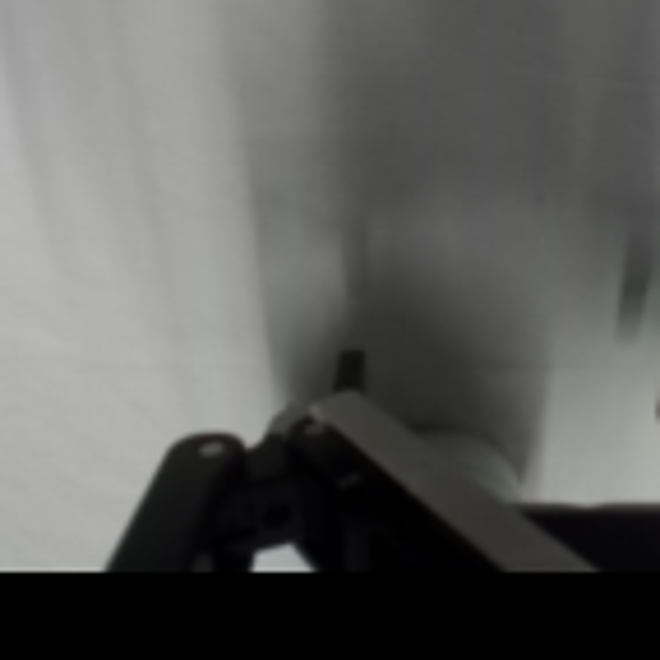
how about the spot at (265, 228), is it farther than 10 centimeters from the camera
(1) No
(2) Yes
2
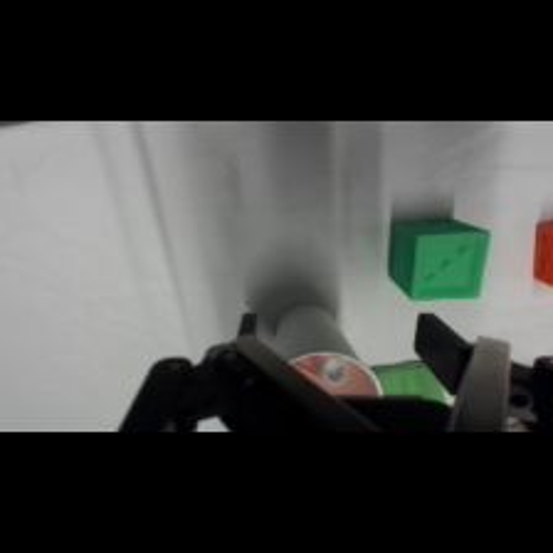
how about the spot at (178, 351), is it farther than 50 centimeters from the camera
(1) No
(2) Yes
1
